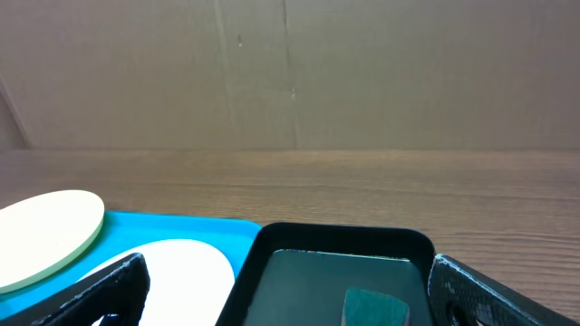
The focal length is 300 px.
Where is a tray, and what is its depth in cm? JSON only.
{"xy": [131, 229], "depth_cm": 43.8}
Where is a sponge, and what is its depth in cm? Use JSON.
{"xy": [373, 308], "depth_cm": 25.1}
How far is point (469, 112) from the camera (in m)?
0.544
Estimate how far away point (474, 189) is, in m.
0.447
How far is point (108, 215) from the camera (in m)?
0.468
